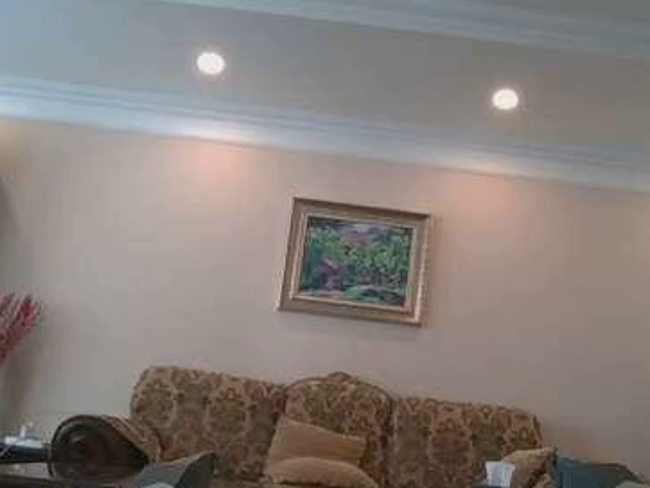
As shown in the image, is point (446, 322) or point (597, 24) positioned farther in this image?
point (446, 322)

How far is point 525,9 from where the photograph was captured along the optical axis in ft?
10.33

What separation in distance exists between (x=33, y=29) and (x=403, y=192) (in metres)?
2.07

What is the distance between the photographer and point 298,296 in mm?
3824

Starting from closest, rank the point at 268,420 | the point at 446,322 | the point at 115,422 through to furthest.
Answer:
1. the point at 115,422
2. the point at 268,420
3. the point at 446,322

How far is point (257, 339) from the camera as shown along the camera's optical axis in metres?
3.76

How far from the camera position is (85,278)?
3836mm

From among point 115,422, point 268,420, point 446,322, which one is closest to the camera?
point 115,422

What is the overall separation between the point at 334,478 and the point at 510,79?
208.1 centimetres

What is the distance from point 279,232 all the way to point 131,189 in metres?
0.86

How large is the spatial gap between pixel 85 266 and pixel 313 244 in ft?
4.08

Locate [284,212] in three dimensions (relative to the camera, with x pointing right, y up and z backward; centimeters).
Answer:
(-22.3, 16.9, -397.2)

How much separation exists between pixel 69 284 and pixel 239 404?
3.944 feet

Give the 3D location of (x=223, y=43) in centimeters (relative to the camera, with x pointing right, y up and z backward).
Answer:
(-48.8, 96.1, -350.3)

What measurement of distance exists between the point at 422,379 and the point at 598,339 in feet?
3.32

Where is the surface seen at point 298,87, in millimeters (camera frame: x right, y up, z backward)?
(-136, 827, -3823)

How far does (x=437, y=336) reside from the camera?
3.79 meters

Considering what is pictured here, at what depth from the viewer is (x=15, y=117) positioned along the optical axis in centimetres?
409.8

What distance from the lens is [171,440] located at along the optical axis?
3277 millimetres

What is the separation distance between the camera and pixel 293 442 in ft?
10.60

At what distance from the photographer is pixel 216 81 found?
152.37 inches

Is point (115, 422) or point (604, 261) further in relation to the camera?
point (604, 261)
